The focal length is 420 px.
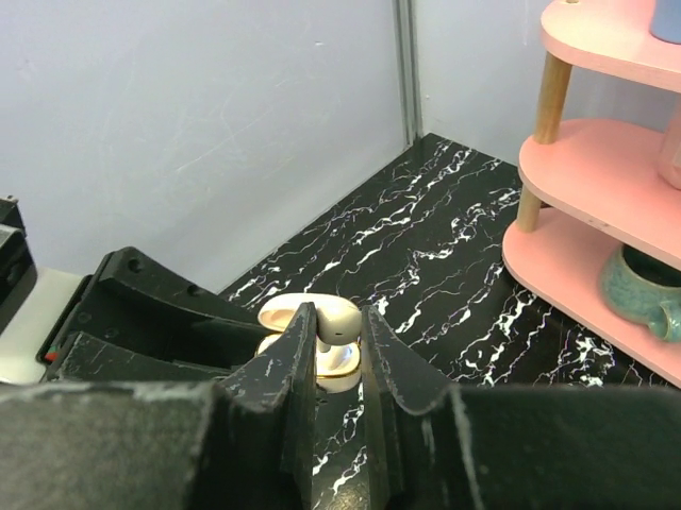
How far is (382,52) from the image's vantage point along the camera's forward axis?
777 millimetres

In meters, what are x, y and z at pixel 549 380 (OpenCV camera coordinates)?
(0.266, 0.158, 0.536)

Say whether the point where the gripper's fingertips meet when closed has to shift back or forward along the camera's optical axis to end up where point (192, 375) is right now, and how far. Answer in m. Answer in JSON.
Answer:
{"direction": "forward", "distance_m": 0.049}

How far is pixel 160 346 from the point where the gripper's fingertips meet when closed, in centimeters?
12.6

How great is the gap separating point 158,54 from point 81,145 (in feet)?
0.494

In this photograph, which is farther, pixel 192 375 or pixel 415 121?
pixel 415 121

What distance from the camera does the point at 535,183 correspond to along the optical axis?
0.498 metres

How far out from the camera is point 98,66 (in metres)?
0.492

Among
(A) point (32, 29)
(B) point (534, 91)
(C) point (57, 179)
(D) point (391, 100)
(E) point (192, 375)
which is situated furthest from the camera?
(D) point (391, 100)

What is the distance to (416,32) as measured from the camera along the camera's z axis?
0.778 m

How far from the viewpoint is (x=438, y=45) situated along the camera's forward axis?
30.07 inches

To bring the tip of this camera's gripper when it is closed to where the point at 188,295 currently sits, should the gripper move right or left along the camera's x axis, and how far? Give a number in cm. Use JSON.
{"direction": "left", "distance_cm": 8.1}

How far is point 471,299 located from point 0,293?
1.892 feet

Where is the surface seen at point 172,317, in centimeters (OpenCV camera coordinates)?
(-9.1, 3.1, 22.0)

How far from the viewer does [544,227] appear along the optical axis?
0.662 m

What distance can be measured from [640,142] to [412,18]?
1.491 feet

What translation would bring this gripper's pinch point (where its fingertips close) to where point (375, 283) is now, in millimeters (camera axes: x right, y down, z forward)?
(52, 20, 540)

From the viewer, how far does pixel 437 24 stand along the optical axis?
73.7cm

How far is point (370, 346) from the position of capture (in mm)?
103

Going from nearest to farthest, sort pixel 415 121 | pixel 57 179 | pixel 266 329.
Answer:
pixel 266 329
pixel 57 179
pixel 415 121

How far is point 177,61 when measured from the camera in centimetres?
54.7

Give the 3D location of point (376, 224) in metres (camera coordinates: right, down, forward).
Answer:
(0.058, -0.064, 0.775)

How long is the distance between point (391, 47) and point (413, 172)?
0.789ft

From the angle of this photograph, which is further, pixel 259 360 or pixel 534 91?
pixel 534 91

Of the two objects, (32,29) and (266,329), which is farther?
(32,29)

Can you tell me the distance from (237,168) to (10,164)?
303mm

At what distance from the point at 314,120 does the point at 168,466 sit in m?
0.769
